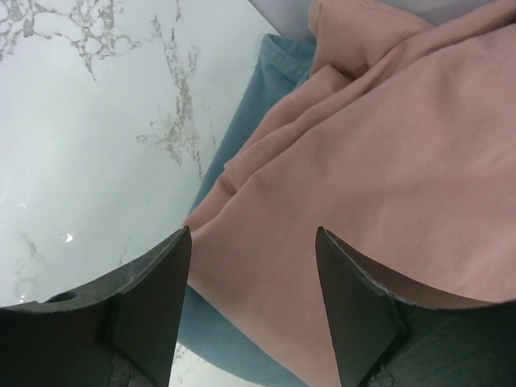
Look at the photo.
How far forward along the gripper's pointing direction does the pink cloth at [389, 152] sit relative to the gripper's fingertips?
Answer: 1.9 inches
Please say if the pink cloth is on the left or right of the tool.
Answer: right
